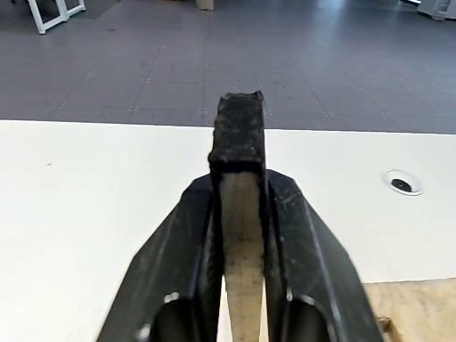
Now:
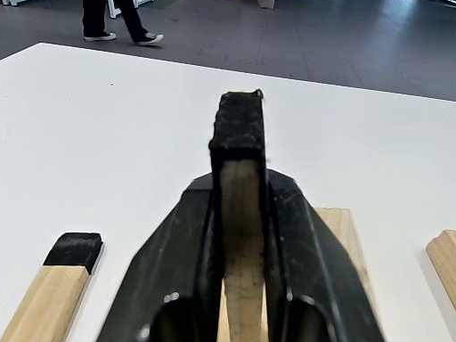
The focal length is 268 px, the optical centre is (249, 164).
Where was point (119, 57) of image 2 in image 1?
[57, 125]
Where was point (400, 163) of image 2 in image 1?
[320, 210]
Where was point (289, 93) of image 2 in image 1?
hidden
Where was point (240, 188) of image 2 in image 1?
moved
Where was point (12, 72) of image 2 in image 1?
out of view
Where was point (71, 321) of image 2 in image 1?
out of view
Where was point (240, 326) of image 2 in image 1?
on the gripper
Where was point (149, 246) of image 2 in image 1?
on the gripper
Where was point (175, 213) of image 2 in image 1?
on the gripper
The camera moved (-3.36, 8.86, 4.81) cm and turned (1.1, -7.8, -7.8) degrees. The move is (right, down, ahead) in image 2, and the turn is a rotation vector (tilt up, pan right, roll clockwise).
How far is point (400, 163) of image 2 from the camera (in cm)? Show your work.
In image 1: (320, 210)
Lens distortion: small
With the camera's turn undone = (320, 210) rotated by (-1.1, 7.8, 7.8) degrees = (353, 230)
Disparity in y = 230 − 163 = 67 px
Pixels from centre = 230 − 164 = 66 px
Depth = (focal length × move down − pixels from centre × move ahead) ÷ disparity = (268 × 8.86 − 66 × 4.81) ÷ 67 = (2374.48 − 317.46) ÷ 67 = 2057.02 ÷ 67 = 30.7 cm
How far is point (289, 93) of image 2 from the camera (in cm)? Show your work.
In image 1: hidden, so can't triangulate
Depth by eye ≈ 41.4 cm
